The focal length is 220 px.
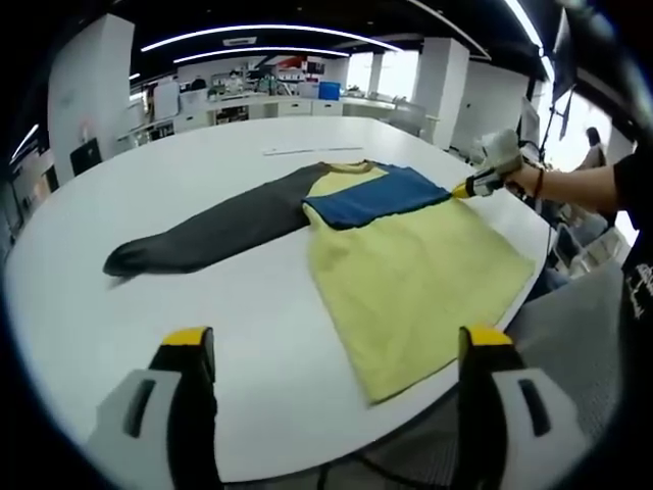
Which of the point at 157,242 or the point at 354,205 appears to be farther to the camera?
the point at 354,205

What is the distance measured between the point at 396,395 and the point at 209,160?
0.61m

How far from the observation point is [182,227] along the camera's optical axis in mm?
265

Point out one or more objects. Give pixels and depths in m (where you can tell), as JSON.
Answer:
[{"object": "dark grey sleeve", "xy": [210, 231], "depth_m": 0.265}, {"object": "thin pale strip", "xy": [297, 150], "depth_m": 0.549}, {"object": "worktop", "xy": [154, 163]}, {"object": "garment", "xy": [408, 276], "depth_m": 0.242}, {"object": "blue sleeve", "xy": [372, 197], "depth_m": 0.367}]

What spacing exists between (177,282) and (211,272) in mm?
47

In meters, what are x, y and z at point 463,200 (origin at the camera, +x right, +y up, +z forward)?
(0.302, 0.091, 0.433)

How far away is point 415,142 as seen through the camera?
32.50 inches

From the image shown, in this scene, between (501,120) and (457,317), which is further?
(501,120)

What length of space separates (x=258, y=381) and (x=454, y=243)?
0.32 metres

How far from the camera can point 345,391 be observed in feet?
0.47

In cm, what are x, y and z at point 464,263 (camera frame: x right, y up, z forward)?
(18.8, -3.5, 26.9)

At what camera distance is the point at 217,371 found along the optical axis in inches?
5.41

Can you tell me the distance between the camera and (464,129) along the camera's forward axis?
406.9 centimetres

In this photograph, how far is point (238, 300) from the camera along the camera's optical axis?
19.5 centimetres

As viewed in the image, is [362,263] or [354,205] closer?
[362,263]

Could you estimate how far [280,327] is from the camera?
18.2 cm

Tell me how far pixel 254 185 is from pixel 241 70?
6.37 meters

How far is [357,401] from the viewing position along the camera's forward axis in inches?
5.32
